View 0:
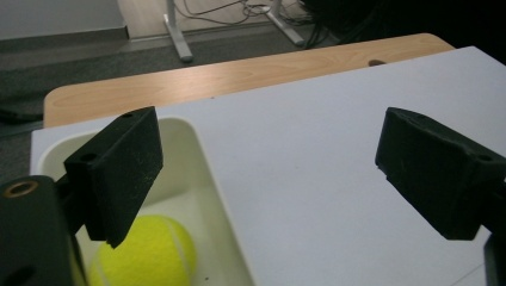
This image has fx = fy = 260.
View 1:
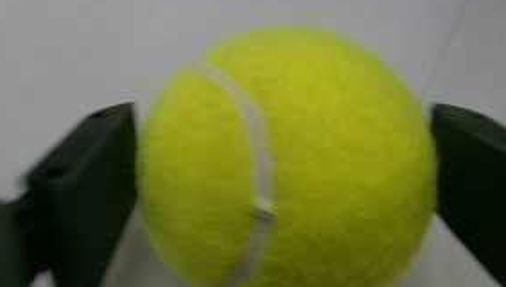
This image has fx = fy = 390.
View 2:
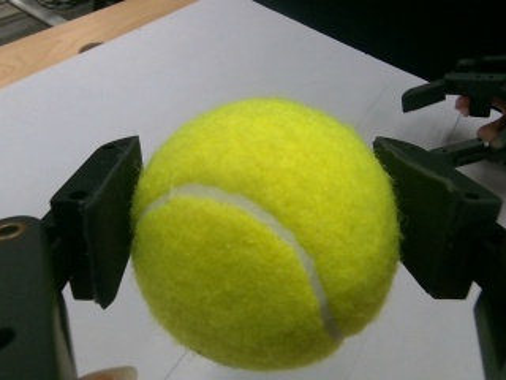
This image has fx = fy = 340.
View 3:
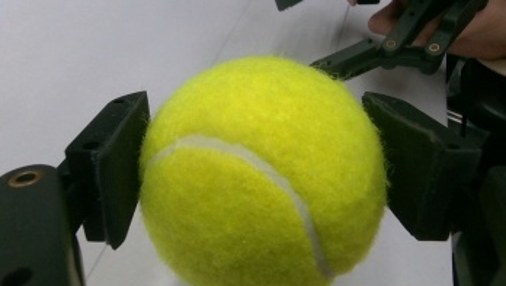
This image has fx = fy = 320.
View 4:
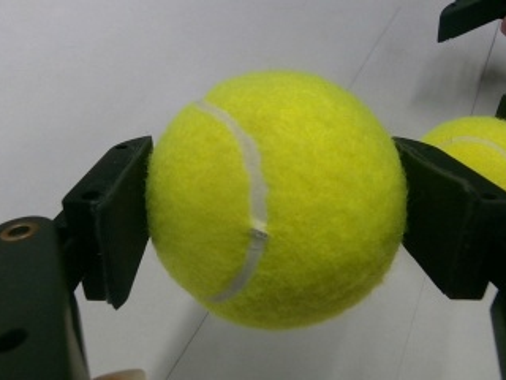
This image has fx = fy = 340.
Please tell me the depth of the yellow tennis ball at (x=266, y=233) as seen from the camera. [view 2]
6.8 centimeters.
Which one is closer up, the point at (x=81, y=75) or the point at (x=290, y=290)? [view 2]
The point at (x=290, y=290).
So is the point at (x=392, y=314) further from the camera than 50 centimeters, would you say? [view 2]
No.
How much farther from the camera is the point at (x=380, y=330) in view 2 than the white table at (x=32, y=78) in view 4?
3.4 centimeters.
